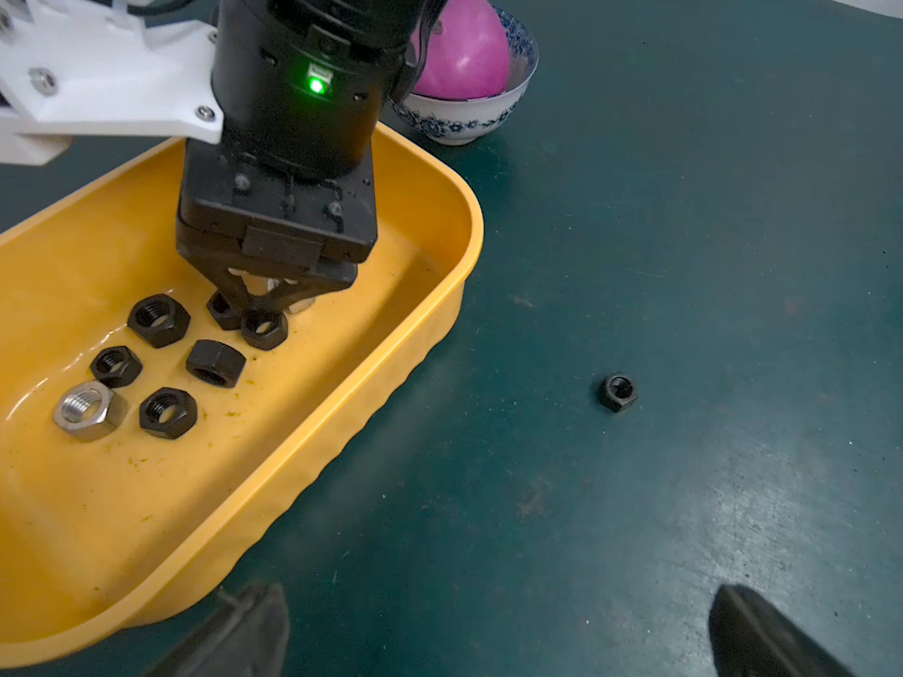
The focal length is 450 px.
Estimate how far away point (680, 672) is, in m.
0.194
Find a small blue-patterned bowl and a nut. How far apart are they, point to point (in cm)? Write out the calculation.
Small blue-patterned bowl: pixel (453, 122), depth ≈ 29.0 cm
Nut: pixel (157, 318), depth ≈ 24.7 cm
Offset in the image plane ≈ 19.9 cm
Depth offset = 29.0 - 24.7 = 4.3 cm
Straight-line distance = sqrt(offset in the image plane^2 + depth offset^2) = sqrt(19.9^2 + 4.3^2) = 20.4 cm
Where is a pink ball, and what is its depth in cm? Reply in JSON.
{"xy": [467, 62], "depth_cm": 27.3}
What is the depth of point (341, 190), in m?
0.180
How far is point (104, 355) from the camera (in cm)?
22.9
